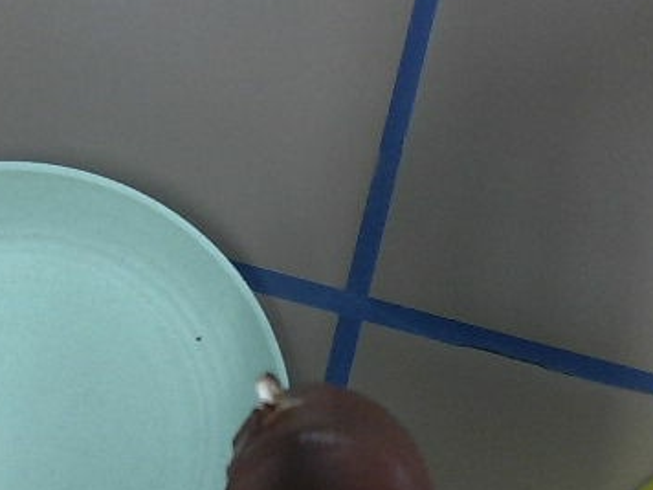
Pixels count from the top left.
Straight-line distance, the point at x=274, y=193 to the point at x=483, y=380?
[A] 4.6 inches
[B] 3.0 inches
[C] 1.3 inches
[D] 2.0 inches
A
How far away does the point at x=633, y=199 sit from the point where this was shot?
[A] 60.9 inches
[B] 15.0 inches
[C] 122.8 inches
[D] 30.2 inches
B
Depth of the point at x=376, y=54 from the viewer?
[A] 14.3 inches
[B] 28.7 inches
A
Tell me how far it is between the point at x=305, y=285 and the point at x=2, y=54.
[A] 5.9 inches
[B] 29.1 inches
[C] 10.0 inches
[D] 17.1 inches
A
